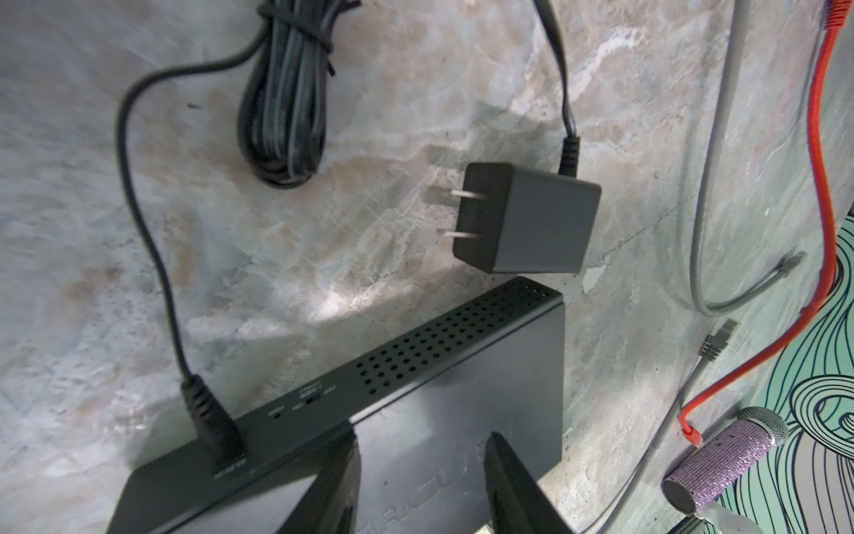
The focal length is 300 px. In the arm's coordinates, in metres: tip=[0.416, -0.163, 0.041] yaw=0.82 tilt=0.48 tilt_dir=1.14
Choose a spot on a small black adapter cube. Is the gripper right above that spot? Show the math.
Small black adapter cube: at (532, 217)
Going straight down, the gripper lands at: (404, 424)
Offset right in the picture ≈ 0.050 m
Offset up in the picture ≈ 0.063 m
Picture right, in the arm's axes = (cos(yaw), sin(yaw)) = (cos(0.82), sin(0.82)) = (0.682, 0.731)
Picture up, in the arm's axes = (-sin(yaw), cos(yaw)) = (-0.731, 0.682)
Move = offset right * picture right + offset up * picture up = 0.050 * (0.682, 0.731) + 0.063 * (-0.731, 0.682) = (-0.012, 0.080) m
Goal = tip + move = (0.416, -0.163) + (-0.012, 0.080) = (0.404, -0.083) m
Length of the move = sqrt((-0.012)^2 + 0.080^2) = 0.081 m
Lined up (within 0.02 m)? 0.081 >= 0.02, so no
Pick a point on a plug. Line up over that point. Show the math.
Plug: at (217, 430)
Going straight down, the gripper lands at: (404, 424)
Offset right in the picture ≈ -0.053 m
Offset up in the picture ≈ 0.014 m
Picture right, in the arm's axes = (cos(yaw), sin(yaw)) = (cos(0.82), sin(0.82)) = (0.682, 0.731)
Picture up, in the arm's axes = (-sin(yaw), cos(yaw)) = (-0.731, 0.682)
Move = offset right * picture right + offset up * picture up = -0.053 * (0.682, 0.731) + 0.014 * (-0.731, 0.682) = (-0.046, -0.029) m
Goal = tip + move = (0.416, -0.163) + (-0.046, -0.029) = (0.370, -0.192) m
Length of the move = sqrt((-0.046)^2 + (-0.029)^2) = 0.054 m
Lined up before the move (within 0.02 m)? 0.054 >= 0.02, so no
